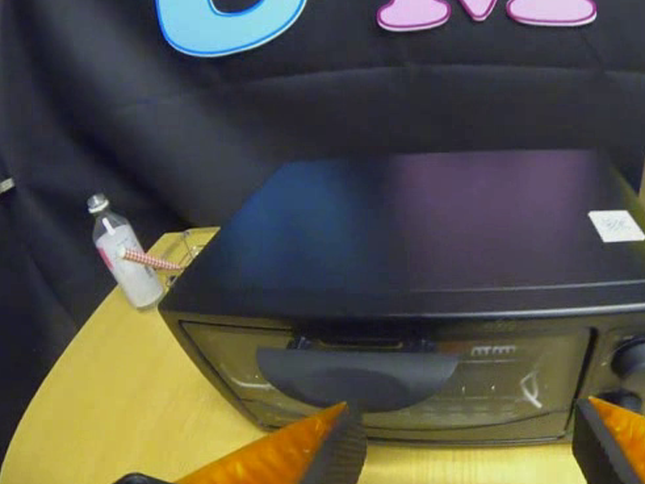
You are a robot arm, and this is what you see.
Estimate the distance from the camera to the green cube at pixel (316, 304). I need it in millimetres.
Not found

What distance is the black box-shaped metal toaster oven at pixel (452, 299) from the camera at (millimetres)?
201

